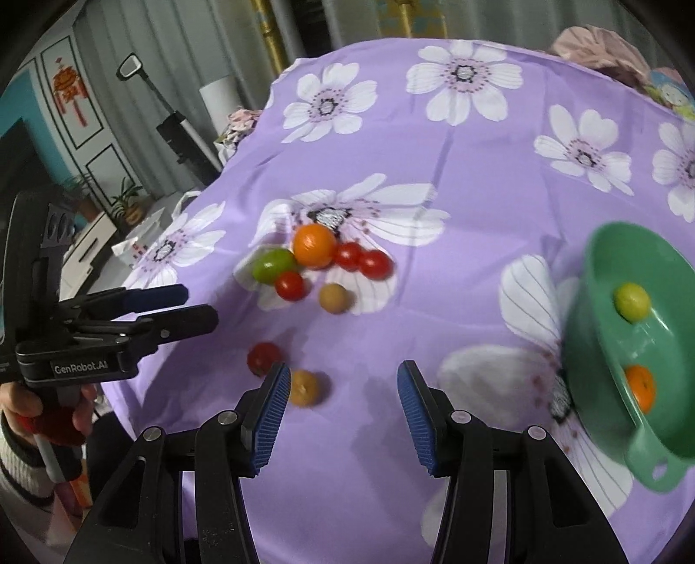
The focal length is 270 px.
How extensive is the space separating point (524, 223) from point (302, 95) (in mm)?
572

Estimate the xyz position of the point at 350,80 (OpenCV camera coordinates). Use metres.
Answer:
(0.010, -0.477, 0.448)

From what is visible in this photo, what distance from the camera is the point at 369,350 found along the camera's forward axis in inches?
7.73

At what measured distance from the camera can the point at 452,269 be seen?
0.695 feet

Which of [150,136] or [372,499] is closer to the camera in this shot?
[372,499]

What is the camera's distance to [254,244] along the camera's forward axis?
0.276 m

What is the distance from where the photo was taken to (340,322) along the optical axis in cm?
21.7

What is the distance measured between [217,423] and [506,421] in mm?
150

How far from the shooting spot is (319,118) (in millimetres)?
517

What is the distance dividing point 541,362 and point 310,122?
0.632 m

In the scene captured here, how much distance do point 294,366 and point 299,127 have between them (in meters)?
0.570

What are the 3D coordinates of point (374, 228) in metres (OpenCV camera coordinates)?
(0.027, -0.065, 0.249)

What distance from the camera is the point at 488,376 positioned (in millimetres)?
151

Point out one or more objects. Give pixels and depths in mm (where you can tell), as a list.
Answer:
- red tomato [264, 358]: 192 mm
- floor cleaner [183, 135]: 937 mm
- yellow-orange fruit [305, 387]: 172 mm
- green bowl [606, 347]
- green fruit [274, 263]: 243 mm
- yellow-green fruit [632, 302]

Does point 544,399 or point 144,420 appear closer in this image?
point 544,399

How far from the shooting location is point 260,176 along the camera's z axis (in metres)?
0.427

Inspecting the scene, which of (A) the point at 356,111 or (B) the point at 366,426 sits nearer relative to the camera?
(B) the point at 366,426

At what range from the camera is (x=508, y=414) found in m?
0.127
